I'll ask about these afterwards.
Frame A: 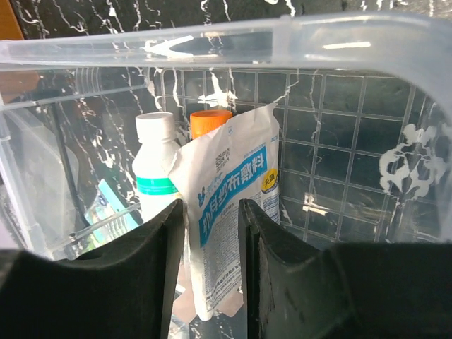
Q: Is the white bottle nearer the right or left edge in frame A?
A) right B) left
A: B
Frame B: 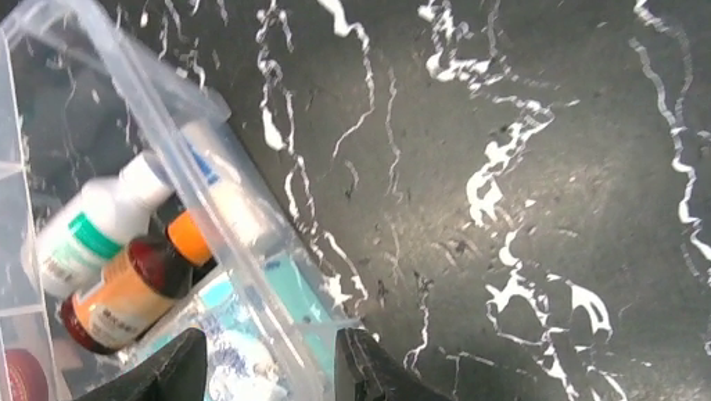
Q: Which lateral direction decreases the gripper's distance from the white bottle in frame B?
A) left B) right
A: A
